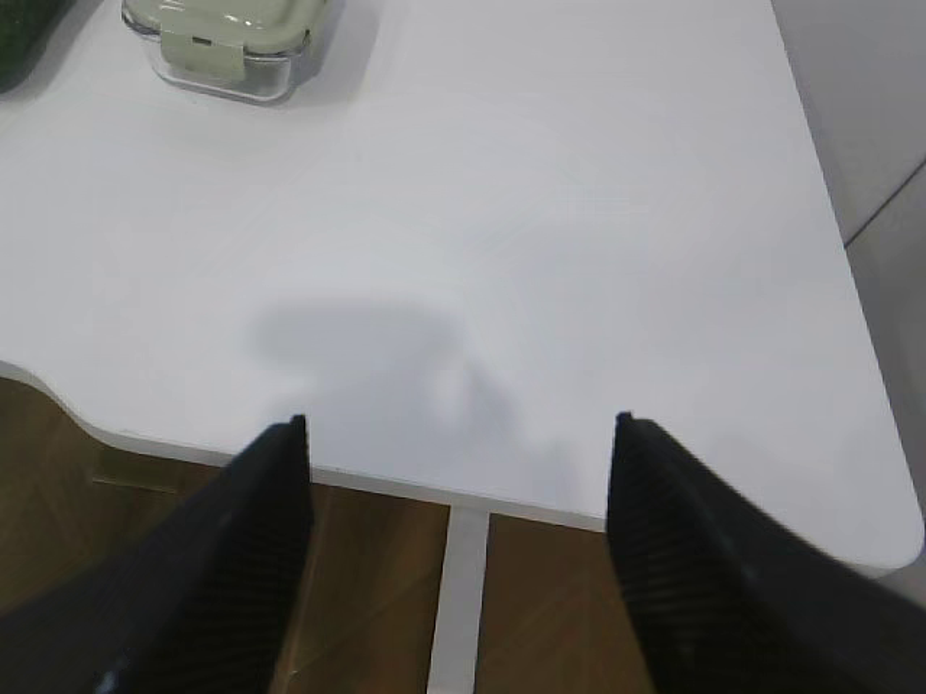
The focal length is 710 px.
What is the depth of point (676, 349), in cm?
40.5
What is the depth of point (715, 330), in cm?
41.9
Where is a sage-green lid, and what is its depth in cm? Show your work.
Location: (258, 28)
Edges: (145, 26), (314, 26)
Apparent size = 314 - 145 = 169 px
Actual size ~ 9.1 cm
Distance = focal length * actual size / apparent size = 710 * 9.1 / 169 = 38.2 cm
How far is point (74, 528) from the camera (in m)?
0.983
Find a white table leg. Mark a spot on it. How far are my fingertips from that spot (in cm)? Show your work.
Where the fingertips would meet: pixel (459, 469), depth ~ 12.1 cm
White table leg: pixel (455, 647), depth ~ 99.7 cm
Ahead = object depth - fingertip depth = 99.7 - 12.1 = 87.6 cm
Right of the fingertips ~ -1.4 cm
Down from the fingertips ~ 43.1 cm
Distance = sqrt(ahead**2 + right**2 + down**2) = sqrt(87.6**2 + (-1.4)**2 + 43.1**2) = 97.6 cm
